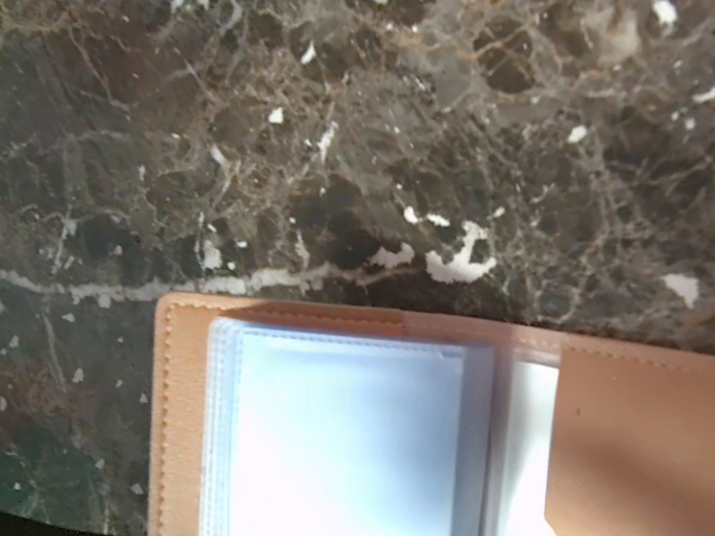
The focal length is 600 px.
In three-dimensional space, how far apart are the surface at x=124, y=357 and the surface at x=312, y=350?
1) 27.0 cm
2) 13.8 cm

2) 13.8 cm

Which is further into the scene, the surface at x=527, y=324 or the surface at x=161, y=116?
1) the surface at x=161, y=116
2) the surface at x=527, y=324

1) the surface at x=161, y=116

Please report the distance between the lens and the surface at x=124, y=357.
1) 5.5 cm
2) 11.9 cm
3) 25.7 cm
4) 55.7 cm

3) 25.7 cm

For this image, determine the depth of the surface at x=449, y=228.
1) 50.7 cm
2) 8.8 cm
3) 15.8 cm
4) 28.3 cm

3) 15.8 cm

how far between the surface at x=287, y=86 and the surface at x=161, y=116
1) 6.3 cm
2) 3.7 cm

1) 6.3 cm

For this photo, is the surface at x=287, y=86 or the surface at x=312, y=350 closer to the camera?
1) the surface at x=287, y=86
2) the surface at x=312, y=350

2) the surface at x=312, y=350

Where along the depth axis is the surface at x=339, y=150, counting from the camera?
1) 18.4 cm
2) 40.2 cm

1) 18.4 cm

